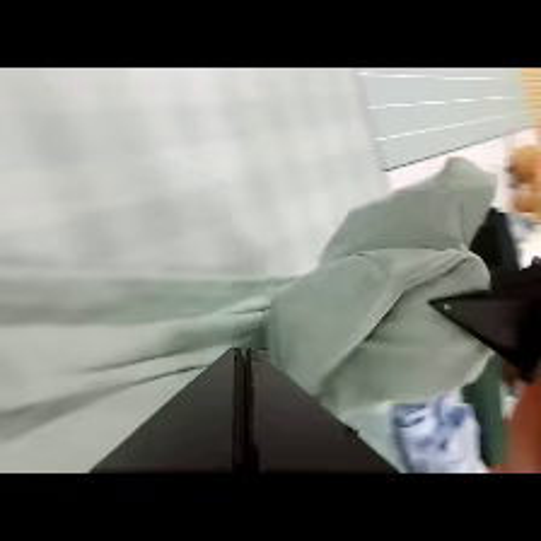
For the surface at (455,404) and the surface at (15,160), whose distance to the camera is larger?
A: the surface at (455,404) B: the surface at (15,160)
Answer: A
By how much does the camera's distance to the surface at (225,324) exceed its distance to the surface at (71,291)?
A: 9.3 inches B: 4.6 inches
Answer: B
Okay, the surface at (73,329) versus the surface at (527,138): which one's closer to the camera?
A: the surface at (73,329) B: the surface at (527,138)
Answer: A
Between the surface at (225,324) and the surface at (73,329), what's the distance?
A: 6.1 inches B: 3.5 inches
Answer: A
